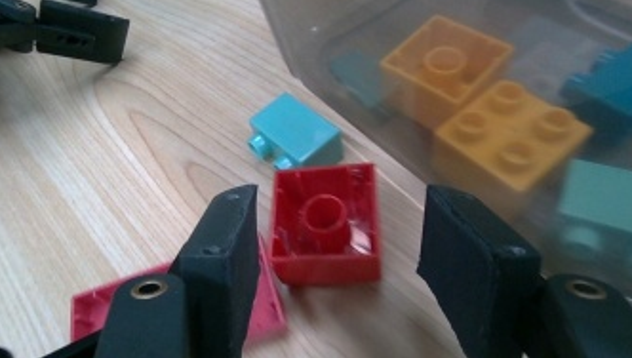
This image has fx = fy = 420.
Input: When you look at this picture and think about how far things are from the camera, which would you say is nearer, the small teal brick @ column 296, row 130 or the red square brick @ column 326, row 223?
Output: the red square brick
Input: how far is the small teal brick @ column 296, row 130 from the red square brick @ column 326, row 223 in real life
Output: approx. 4.1 centimeters
Input: How far is the spot at column 257, row 94 located from the spot at column 427, row 170?
Output: approx. 8.4 centimeters
Input: Please tell me the depth of the spot at column 25, row 204 as seen from the camera.
Output: approx. 17.2 centimeters
Input: What is the distance between the camera and the spot at column 280, row 334?
Output: approx. 12.5 centimeters
